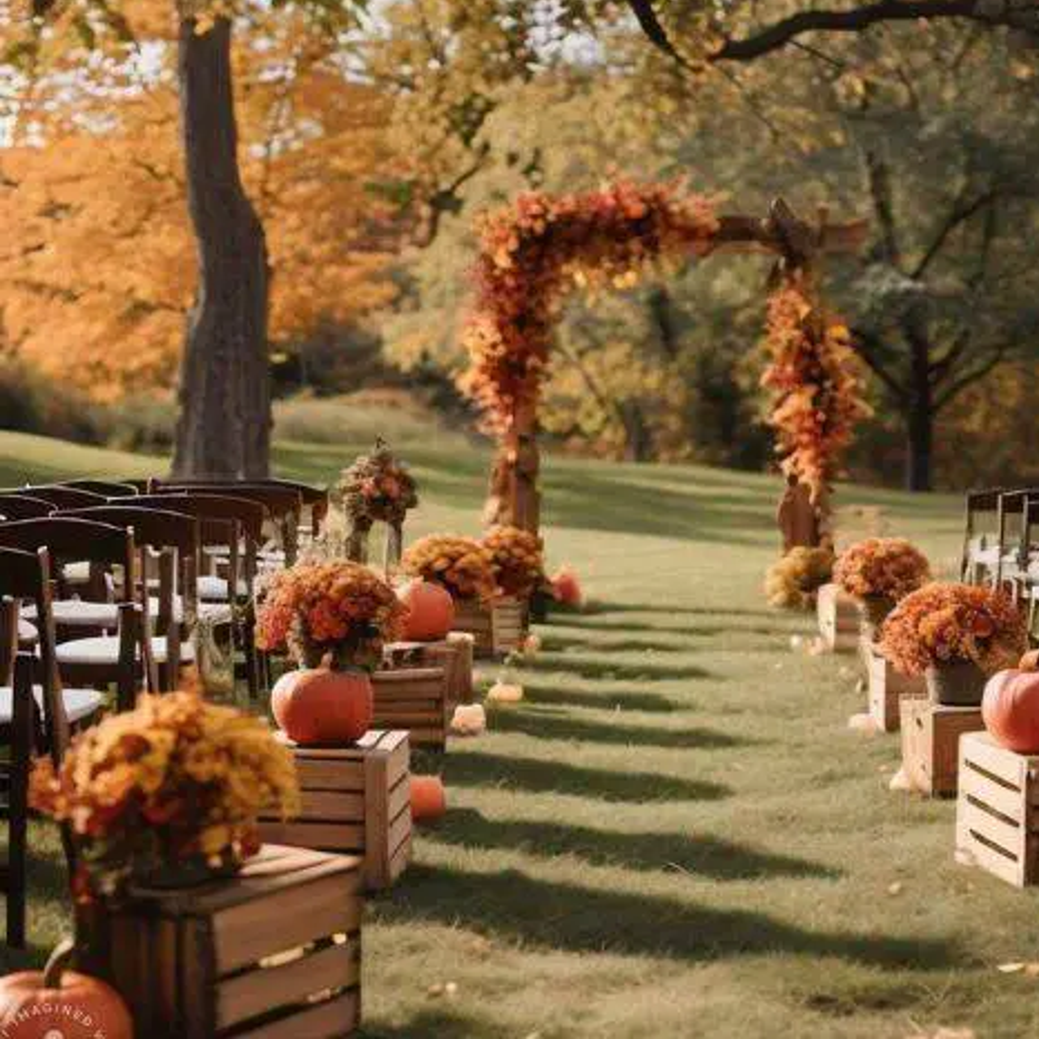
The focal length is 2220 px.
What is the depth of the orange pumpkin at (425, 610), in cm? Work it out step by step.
Endpoints: (422, 579), (422, 642)
Real size: about 28.9 cm
Apparent size = 642 - 579 = 63 px
Distance from the camera = focal length * real size / apparent size = 2220 * 28.9 / 63 = 1018.4 cm
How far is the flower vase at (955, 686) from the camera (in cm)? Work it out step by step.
Endpoints: (925, 681), (986, 681)
Real size: about 21.8 cm
Apparent size = 986 - 925 = 61 px
Distance from the camera = focal length * real size / apparent size = 2220 * 21.8 / 61 = 793.4 cm
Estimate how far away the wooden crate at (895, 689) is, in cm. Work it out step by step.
Endpoints: (880, 653), (880, 730)
Real size: about 33.9 cm
Apparent size = 730 - 653 = 77 px
Distance from the camera = focal length * real size / apparent size = 2220 * 33.9 / 77 = 977.4 cm
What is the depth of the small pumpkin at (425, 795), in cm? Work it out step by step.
Endpoints: (427, 774), (427, 822)
Real size: about 16.2 cm
Apparent size = 822 - 774 = 48 px
Distance from the camera = focal length * real size / apparent size = 2220 * 16.2 / 48 = 749.2 cm
